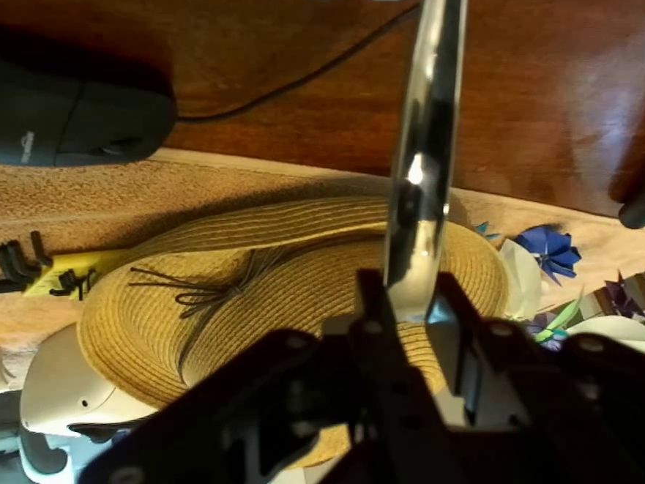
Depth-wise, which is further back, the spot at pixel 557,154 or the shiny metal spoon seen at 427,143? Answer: spot at pixel 557,154
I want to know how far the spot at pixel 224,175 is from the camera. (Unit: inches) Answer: 11.7
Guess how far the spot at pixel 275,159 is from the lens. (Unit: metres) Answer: 0.299
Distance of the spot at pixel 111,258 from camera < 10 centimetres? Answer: No
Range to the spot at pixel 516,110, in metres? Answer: 0.298
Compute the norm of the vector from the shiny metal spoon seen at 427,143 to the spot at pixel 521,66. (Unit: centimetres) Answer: 14.5
